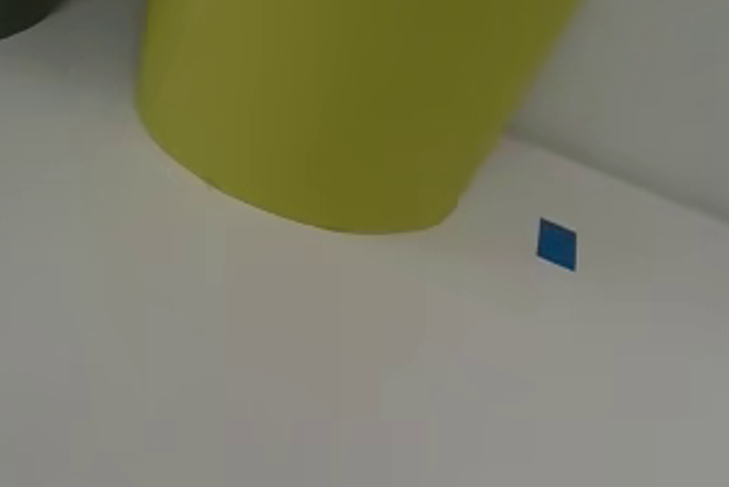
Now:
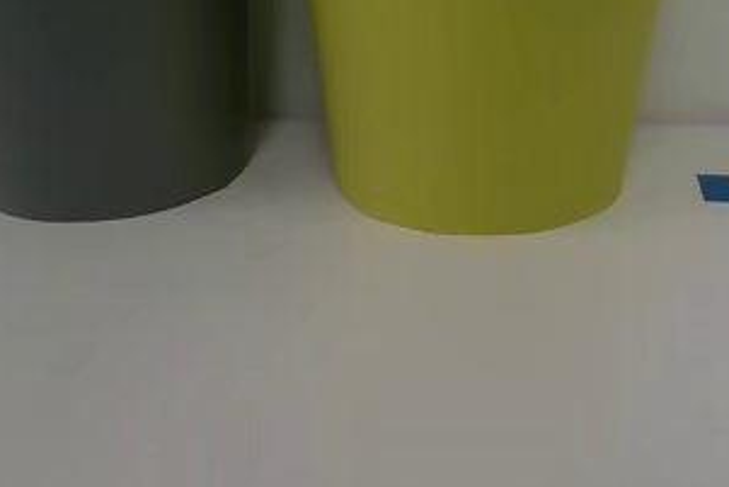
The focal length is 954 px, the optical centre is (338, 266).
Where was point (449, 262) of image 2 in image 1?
[222, 237]
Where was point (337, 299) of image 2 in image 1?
[64, 242]
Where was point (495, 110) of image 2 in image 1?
[338, 77]
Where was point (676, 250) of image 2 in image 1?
[484, 309]
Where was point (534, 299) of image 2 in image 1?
[300, 322]
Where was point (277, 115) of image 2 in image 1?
out of view
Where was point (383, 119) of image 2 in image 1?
[205, 36]
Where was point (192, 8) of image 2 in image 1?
out of view
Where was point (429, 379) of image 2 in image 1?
[127, 399]
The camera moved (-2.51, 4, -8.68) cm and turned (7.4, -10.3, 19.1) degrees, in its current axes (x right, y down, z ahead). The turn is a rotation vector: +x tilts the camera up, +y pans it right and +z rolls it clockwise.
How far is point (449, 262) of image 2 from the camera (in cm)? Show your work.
Match in image 1: (222, 237)
Lens distortion: small
With the camera's turn undone = (222, 237) rotated by (-7.4, 10.3, -19.1) degrees = (408, 370)
Parallax in y = 370 - 262 = 108 px
Pixels from centre = 370 - 266 = 104 px
Depth = (focal length · move down - pixels from centre · move ahead) / parallax = (954 · 4 - 104 · (-8.68)) / 108 = (3816 - (-902.72)) / 108 = 4718.72 / 108 = 43.7 cm
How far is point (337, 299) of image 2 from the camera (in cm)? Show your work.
Match in image 1: (64, 242)
Lens distortion: small
With the camera's turn undone = (64, 242) rotated by (-7.4, 10.3, -19.1) degrees = (265, 424)
Parallax in y = 424 - 299 = 125 px
Pixels from centre = 424 - 266 = 158 px
Depth = (focal length · move down - pixels from centre · move ahead) / parallax = (954 · 4 - 158 · (-8.68)) / 125 = (3816 - (-1371.44)) / 125 = 5187.44 / 125 = 41.5 cm
